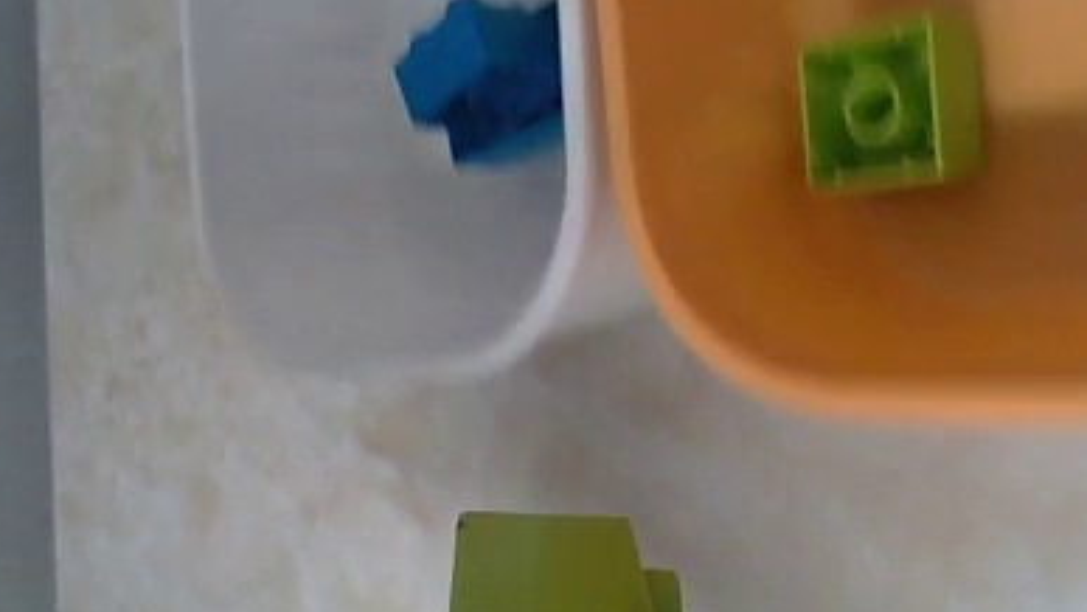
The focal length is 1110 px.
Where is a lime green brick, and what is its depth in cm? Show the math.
Location: (894, 113)
Edge pixels: (805, 112), (978, 95)
Apparent span = sqrt((978 - 805)^2 + (112 - 95)^2) = 174 px
True span: about 3.5 cm
Distance from the camera = focal length * true span / apparent span = 1110 * 3.5 / 174 = 22.3 cm
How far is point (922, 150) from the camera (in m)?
0.227
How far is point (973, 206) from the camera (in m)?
0.236
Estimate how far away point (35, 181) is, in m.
0.639
